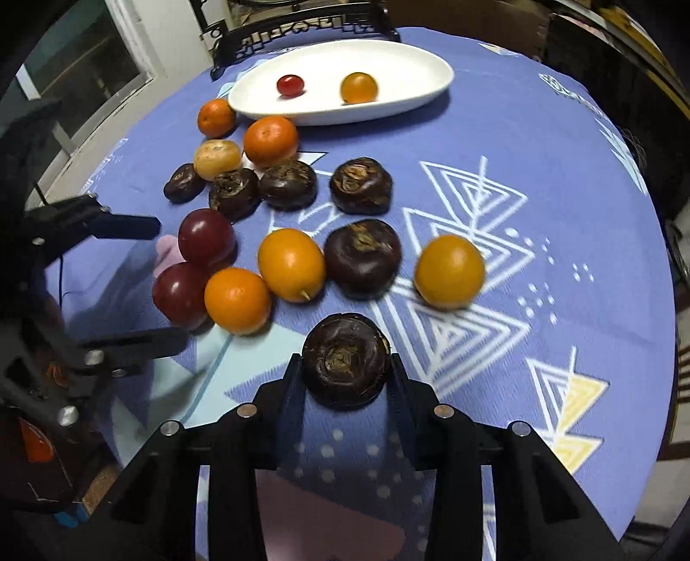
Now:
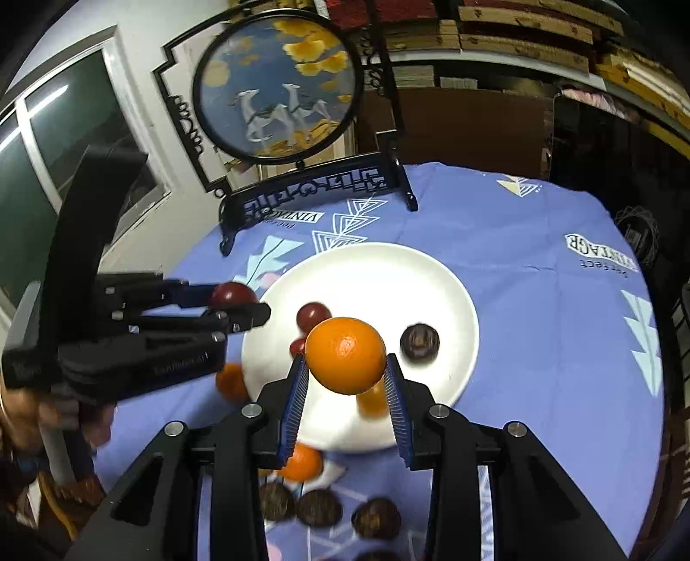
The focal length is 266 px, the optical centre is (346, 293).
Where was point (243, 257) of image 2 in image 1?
[232, 76]
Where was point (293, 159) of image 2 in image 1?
[290, 4]
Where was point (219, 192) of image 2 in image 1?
[215, 33]
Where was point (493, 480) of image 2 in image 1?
on the gripper
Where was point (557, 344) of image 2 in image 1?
[533, 115]
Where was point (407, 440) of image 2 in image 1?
on the gripper
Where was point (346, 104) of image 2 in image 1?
out of view
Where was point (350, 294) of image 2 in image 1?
[335, 68]
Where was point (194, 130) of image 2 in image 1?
out of view
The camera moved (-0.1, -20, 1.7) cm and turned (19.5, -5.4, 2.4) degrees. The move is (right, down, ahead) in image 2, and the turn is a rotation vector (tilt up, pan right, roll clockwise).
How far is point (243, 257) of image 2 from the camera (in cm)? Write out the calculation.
Same point in image 1: (232, 76)
Lens distortion: too large to triangulate
Depth by eye ≈ 47.0 cm
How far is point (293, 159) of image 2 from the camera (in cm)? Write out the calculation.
Same point in image 1: (290, 4)
Lens distortion: too large to triangulate
Depth by eye ≈ 43.8 cm
